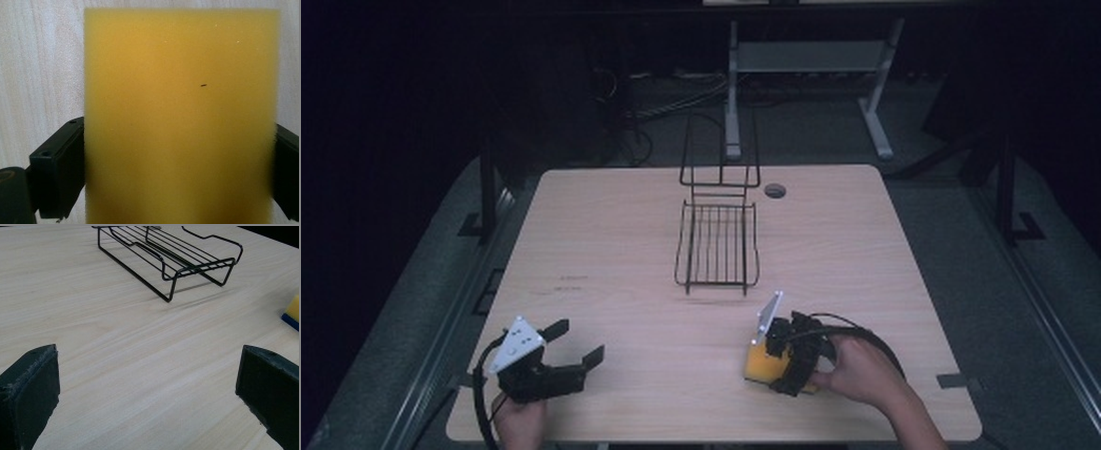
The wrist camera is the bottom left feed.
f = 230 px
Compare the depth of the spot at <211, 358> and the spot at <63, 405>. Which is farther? The spot at <211, 358>
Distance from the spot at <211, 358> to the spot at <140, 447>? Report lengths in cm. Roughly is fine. 12 centimeters
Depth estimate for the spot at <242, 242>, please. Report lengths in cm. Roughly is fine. 53 centimeters
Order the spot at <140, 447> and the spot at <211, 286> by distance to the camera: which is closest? The spot at <140, 447>
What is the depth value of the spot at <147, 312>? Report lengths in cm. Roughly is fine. 27 centimeters
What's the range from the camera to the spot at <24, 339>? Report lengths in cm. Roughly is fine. 21 centimeters
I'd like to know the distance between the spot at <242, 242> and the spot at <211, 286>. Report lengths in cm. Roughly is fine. 26 centimeters
